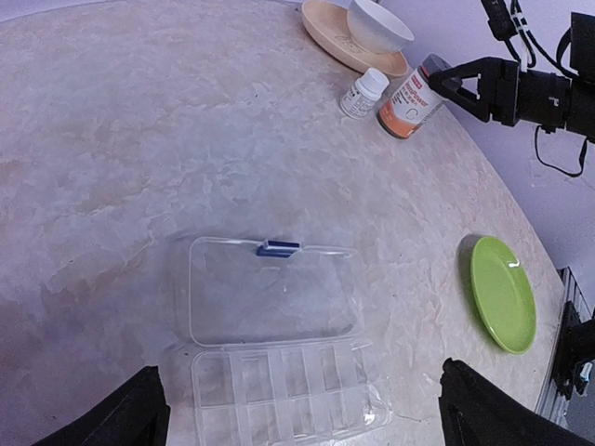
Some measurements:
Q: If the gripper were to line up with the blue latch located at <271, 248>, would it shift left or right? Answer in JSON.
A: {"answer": "left"}
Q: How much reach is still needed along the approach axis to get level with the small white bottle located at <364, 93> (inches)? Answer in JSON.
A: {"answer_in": 12.0}
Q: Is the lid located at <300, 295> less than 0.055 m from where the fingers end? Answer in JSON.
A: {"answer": false}
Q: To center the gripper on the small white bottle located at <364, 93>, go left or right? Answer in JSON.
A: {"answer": "right"}
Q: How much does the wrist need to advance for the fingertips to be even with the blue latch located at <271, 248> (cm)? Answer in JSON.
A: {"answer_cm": 12.8}
